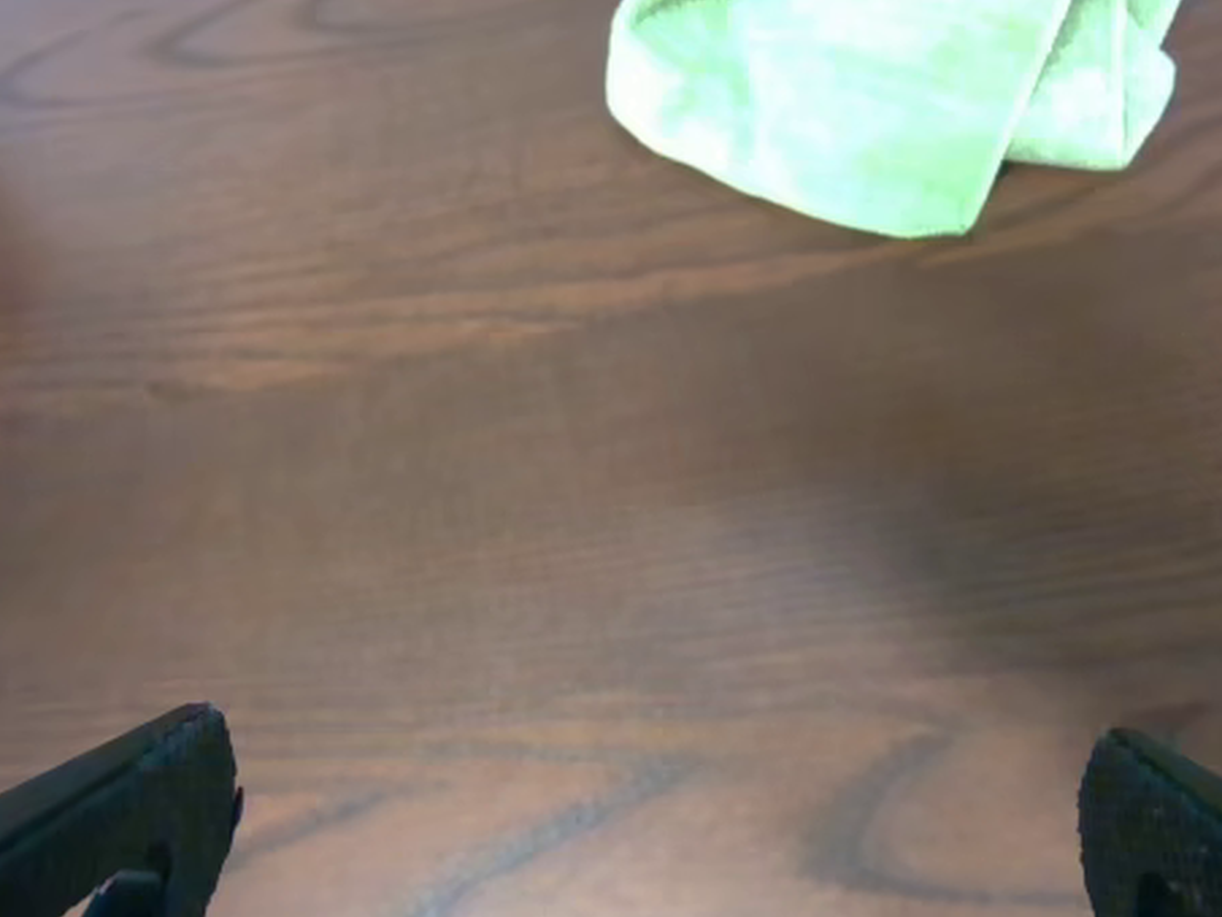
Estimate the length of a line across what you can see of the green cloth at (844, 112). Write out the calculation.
Real size ≈ 22.5 cm
Edge pixels: (612, 112), (1161, 112)
Size in the image = 1161 - 612 = 549 px
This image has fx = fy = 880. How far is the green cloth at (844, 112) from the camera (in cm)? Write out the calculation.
Distance from the camera = focal length × real size / size in the image = 880 × 22.5 / 549 = 36.1 cm
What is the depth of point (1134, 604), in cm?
28.3
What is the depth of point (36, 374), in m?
0.420
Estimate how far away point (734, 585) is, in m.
0.312
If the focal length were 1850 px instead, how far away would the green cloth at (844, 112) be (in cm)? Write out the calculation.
Distance from the camera = focal length × real size / size in the image = 1850 × 22.5 / 549 = 75.8 cm
